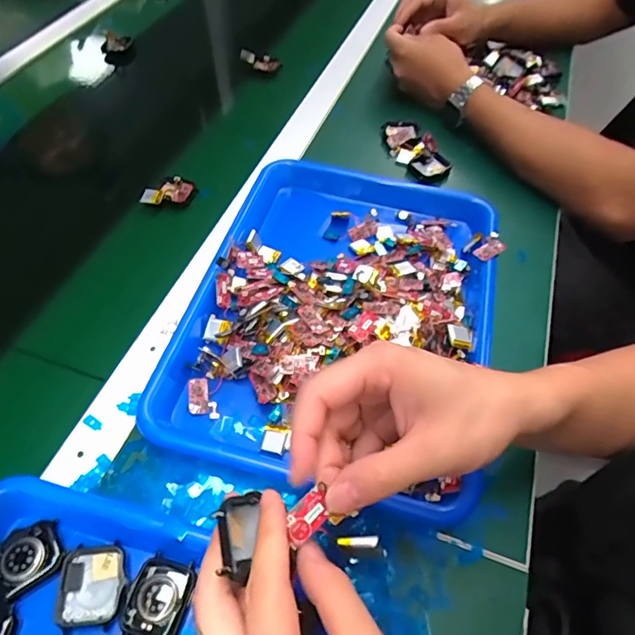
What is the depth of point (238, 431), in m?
0.401
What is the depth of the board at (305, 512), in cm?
23.0
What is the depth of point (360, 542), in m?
0.230
